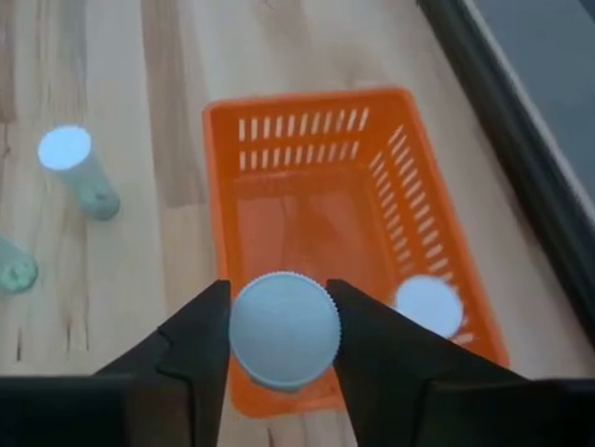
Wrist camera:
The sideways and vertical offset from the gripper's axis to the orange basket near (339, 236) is 4.8 centimetres right and 3.5 centimetres down.
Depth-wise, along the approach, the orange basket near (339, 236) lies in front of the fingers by 12.8 centimetres.
